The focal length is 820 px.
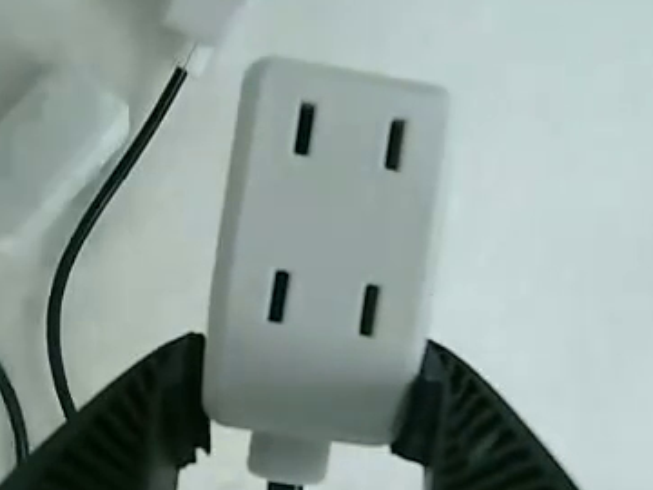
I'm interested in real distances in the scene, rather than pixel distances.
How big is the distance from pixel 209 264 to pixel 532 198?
10.2cm

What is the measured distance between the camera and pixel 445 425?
111 millimetres

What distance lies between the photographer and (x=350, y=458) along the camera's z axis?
0.232 m

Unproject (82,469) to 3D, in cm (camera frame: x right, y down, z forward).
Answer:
(-3.0, 2.8, 10.0)

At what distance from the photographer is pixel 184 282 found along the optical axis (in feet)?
0.752

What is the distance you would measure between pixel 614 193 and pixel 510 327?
0.054 meters

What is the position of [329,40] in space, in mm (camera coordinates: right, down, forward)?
(1, -60, 243)

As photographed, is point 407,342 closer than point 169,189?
Yes

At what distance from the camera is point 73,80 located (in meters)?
0.209

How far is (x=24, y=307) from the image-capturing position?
217 mm

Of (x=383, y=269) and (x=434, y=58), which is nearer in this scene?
(x=383, y=269)

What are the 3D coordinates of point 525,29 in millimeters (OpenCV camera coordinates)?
(61, -67, 259)

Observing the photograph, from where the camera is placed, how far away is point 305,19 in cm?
24.1

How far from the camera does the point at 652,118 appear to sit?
269 millimetres

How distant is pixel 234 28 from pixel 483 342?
117 mm

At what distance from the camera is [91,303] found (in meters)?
0.222

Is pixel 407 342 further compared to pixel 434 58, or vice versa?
pixel 434 58

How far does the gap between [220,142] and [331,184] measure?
0.391 ft

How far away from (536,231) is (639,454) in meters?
0.079

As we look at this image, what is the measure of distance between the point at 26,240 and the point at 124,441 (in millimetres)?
126

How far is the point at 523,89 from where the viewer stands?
0.259m
